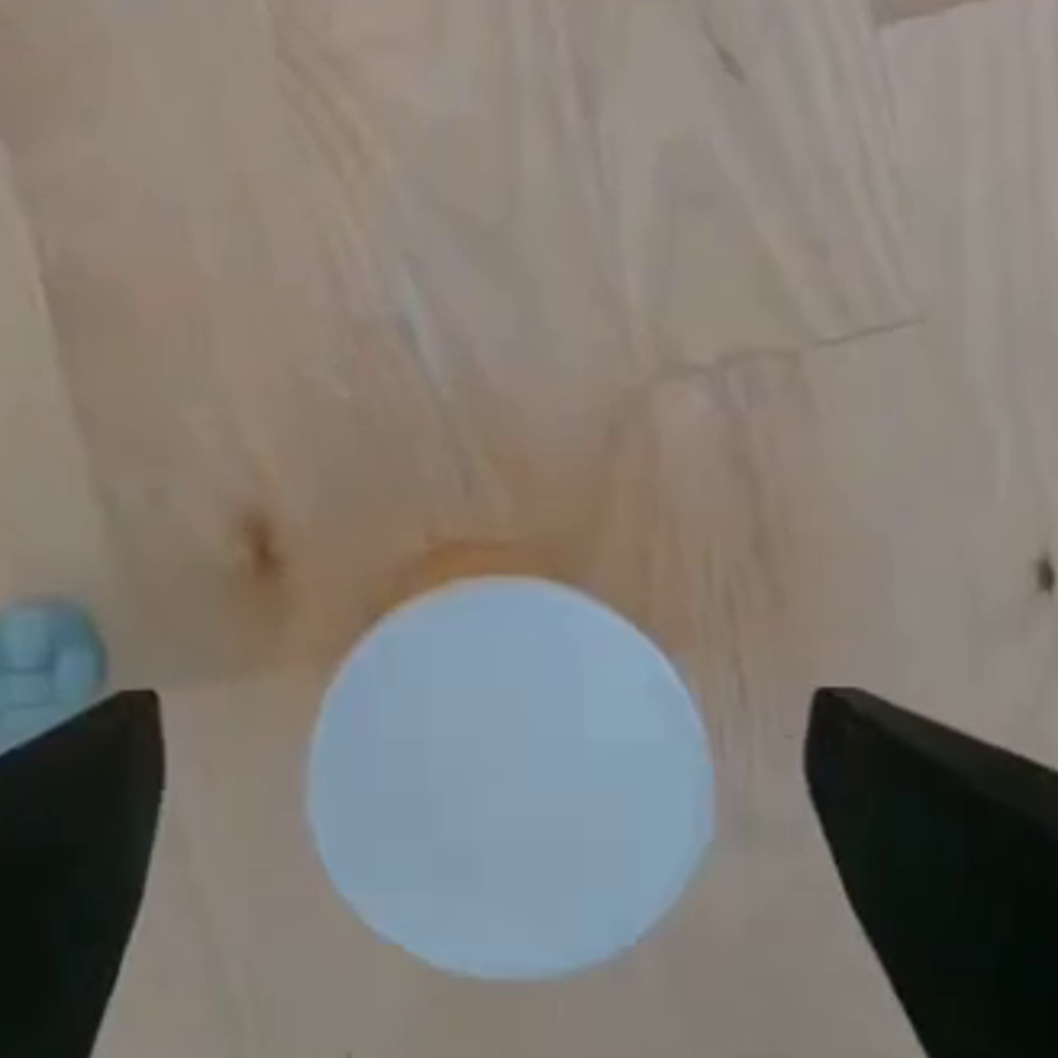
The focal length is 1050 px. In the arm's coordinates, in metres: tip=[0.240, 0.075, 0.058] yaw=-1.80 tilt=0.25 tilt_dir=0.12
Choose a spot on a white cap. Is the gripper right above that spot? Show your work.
White cap: pixel (514, 769)
Spot straight below the gripper: (481, 722)
Gap right in the picture ≈ 0.003 m
Gap up in the picture ≈ -0.004 m
Picture right, in the arm's axes = (cos(yaw), sin(yaw)) = (cos(-1.80), sin(-1.80)) = (-0.227, -0.974)
Picture up, in the arm's axes = (-sin(yaw), cos(yaw)) = (0.974, -0.227)
Move = gap right · picture right + gap up · picture up = 0.003 · (-0.227, -0.974) + (-0.004) · (0.974, -0.227) = (-0.005, -0.002) m
Target = tip + move = (0.240, 0.075) + (-0.005, -0.002) = (0.235, 0.073) m
Distance to move = √((-0.005)² + (-0.002)²) = 0.005 m
Lined up (within 0.02 m)? 0.005 < 0.02, so yes
